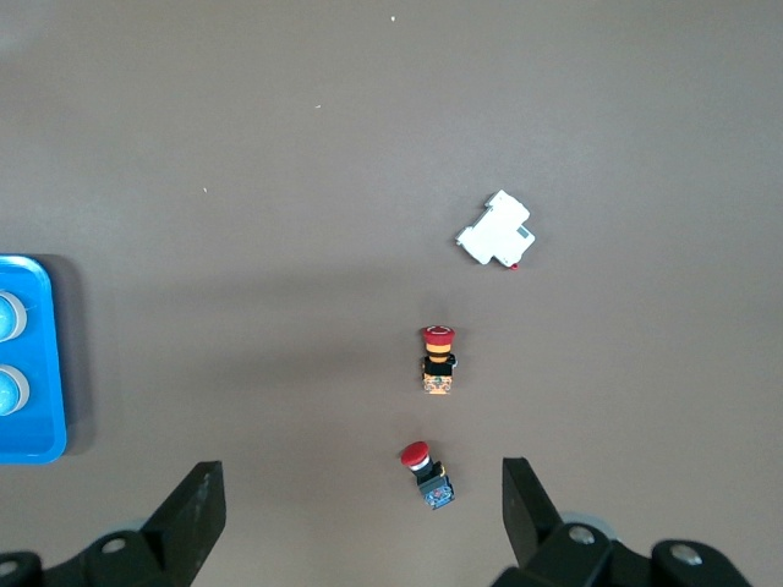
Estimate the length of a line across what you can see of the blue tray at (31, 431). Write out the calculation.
Real span ≈ 25.8 cm
Opposite edges: (33, 261), (33, 464)
Apparent span = 464 - 261 = 203 px
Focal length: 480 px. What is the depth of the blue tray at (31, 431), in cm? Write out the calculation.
Distance from the camera = focal length × real span / apparent span = 480 × 25.8 / 203 = 61.0 cm
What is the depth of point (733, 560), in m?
0.613
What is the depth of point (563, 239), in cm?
56.0
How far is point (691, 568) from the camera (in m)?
0.090
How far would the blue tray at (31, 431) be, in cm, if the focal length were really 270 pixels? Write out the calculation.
Distance from the camera = focal length × real span / apparent span = 270 × 25.8 / 203 = 34.3 cm
